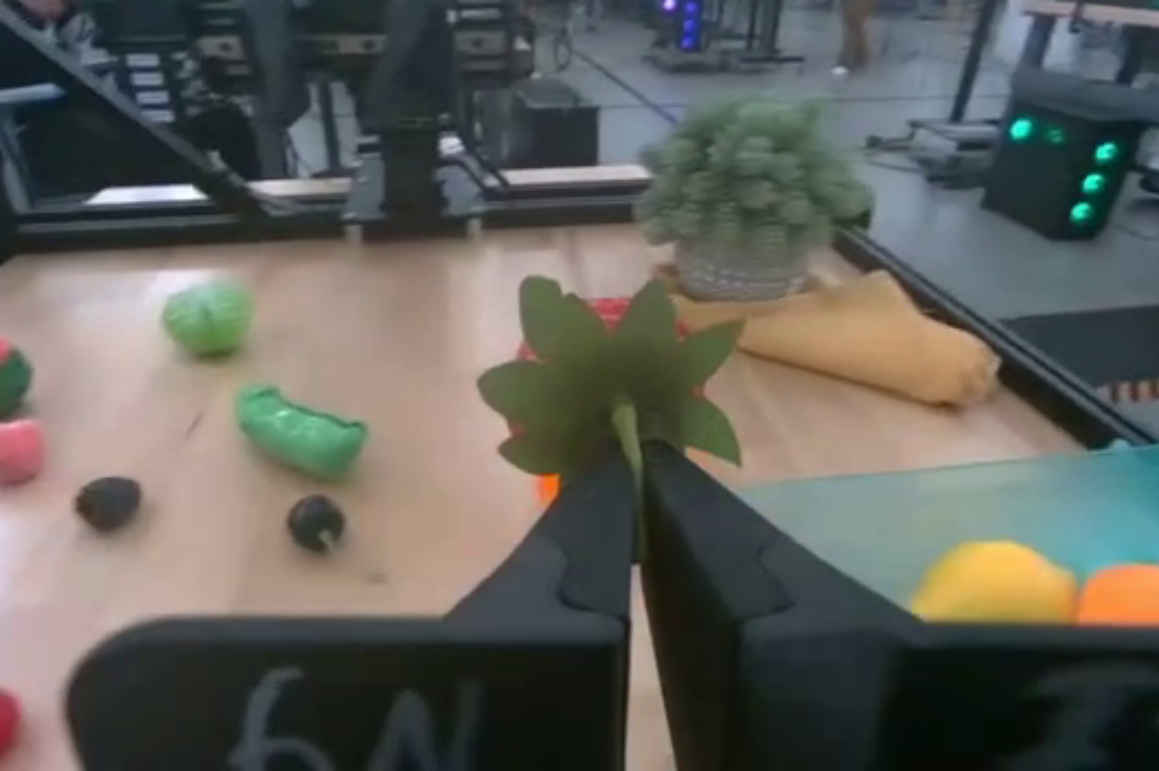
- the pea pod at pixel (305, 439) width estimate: 29 mm
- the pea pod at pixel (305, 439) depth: 346 mm
